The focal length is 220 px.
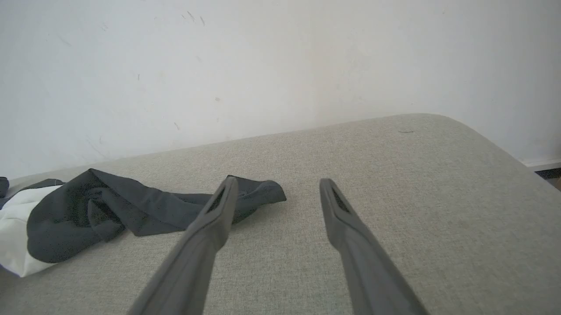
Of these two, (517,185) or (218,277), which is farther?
(517,185)

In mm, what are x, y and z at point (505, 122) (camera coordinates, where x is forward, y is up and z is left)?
(487, 81, -539)

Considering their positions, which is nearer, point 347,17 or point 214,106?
point 347,17

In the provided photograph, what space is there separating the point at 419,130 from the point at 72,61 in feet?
2.214

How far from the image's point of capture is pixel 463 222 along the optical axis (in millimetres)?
189

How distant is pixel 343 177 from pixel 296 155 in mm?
82

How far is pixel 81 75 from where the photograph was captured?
453mm

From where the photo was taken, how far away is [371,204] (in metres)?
0.220

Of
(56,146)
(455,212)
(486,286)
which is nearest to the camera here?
(486,286)

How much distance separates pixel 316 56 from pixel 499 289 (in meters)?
0.411

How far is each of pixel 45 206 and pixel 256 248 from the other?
242mm

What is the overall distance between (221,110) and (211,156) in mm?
185

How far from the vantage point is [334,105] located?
0.489 m

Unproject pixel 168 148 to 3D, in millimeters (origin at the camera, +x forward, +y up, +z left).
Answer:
(573, 21, 291)

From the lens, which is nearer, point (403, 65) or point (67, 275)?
point (67, 275)

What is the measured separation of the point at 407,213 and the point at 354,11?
0.349 metres

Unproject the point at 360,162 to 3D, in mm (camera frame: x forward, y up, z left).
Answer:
(278, -8, -105)

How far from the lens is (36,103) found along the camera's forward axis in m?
0.496

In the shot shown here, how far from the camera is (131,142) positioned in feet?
1.852

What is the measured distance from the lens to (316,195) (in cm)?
24.0

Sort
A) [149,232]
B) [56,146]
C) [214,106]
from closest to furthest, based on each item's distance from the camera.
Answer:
[149,232], [214,106], [56,146]

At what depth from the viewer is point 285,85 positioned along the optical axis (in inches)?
18.19

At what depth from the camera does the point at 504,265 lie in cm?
15.4
